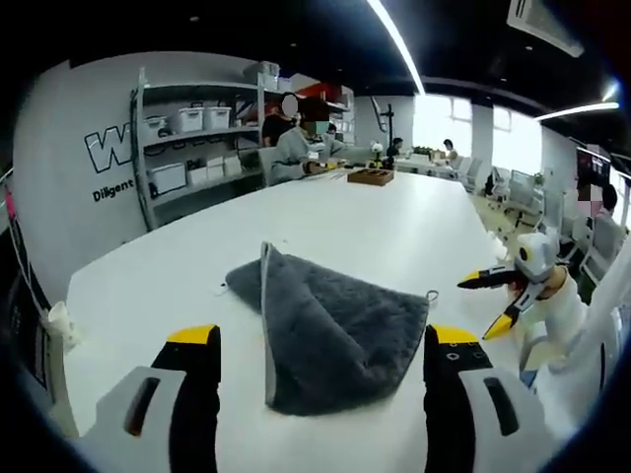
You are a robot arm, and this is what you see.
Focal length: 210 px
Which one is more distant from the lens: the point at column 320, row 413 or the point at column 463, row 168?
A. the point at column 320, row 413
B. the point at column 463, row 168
B
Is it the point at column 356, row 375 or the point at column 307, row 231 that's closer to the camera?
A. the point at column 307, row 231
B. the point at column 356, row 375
B
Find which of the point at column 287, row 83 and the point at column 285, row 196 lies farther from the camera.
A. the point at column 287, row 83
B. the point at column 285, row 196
A
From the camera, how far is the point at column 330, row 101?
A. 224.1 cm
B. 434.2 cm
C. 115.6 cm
B
